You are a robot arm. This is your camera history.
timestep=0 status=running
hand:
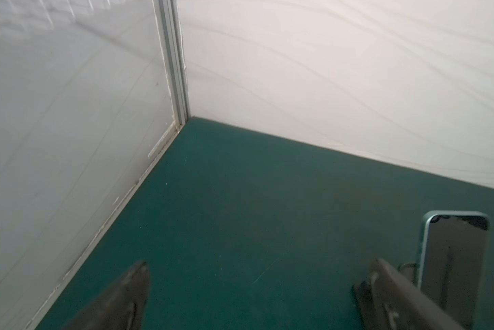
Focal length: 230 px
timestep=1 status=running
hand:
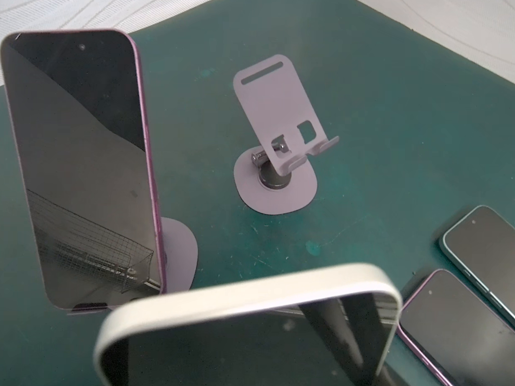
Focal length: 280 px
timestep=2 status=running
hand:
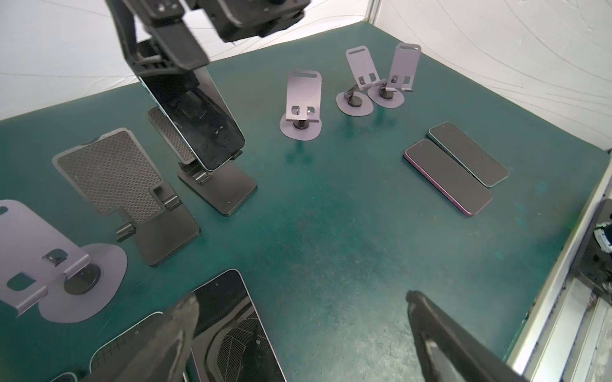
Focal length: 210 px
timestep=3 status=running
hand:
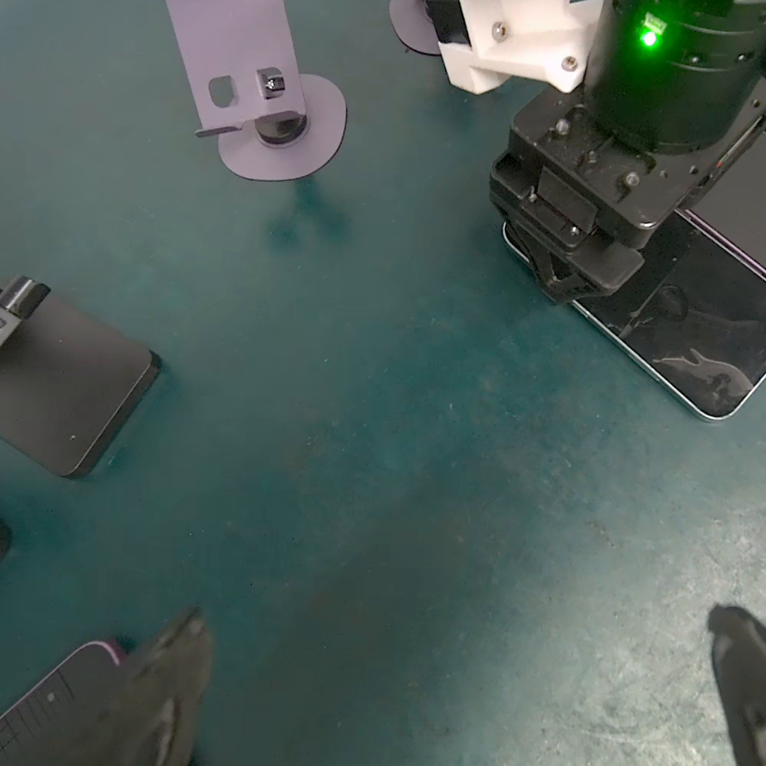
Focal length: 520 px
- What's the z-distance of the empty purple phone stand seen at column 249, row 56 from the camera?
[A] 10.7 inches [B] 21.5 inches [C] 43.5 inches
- [A]
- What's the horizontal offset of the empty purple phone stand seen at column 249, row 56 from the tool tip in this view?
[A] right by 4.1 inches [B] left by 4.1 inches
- [B]
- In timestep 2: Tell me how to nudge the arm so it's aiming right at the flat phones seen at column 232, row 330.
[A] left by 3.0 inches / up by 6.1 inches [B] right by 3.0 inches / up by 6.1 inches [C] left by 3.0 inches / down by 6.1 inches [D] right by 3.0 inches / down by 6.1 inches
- [C]
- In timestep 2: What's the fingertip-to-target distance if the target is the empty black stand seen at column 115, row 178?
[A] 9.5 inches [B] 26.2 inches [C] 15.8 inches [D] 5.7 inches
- [A]
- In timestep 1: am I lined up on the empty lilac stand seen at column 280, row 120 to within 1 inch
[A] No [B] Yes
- [A]
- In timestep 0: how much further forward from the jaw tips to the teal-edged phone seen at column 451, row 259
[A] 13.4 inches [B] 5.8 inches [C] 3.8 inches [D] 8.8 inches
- [C]
